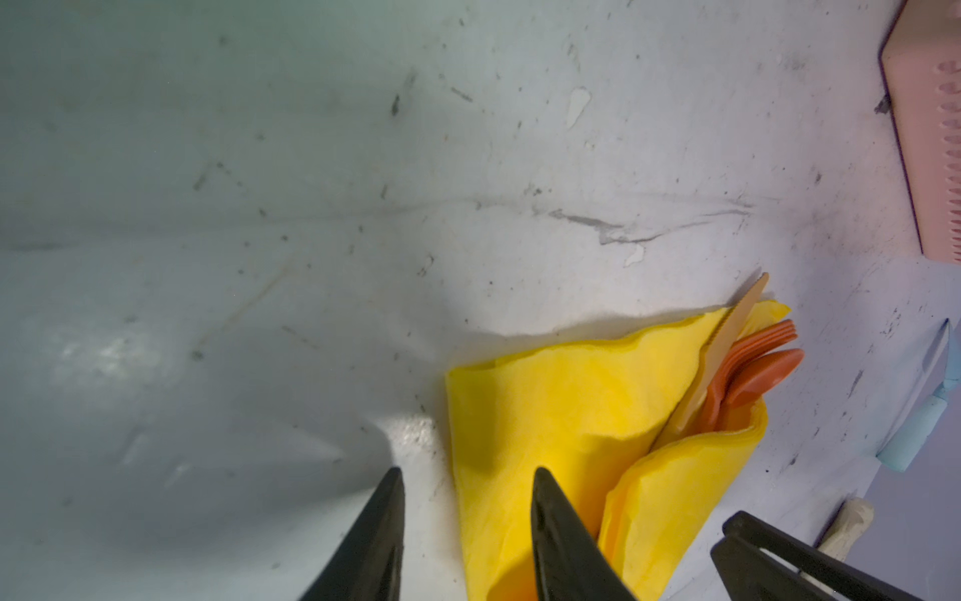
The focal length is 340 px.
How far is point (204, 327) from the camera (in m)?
0.070
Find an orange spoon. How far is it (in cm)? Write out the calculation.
Pixel: (766, 372)
Endpoints: (722, 402), (799, 349)
Span in pixels = sqrt((799 - 722)^2 + (402 - 349)^2) = 93 px
True span: about 4.6 cm
Depth = focal length * true span / span in pixels = 340 * 4.6 / 93 = 16.8 cm
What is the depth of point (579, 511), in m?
0.139
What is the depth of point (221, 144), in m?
0.064
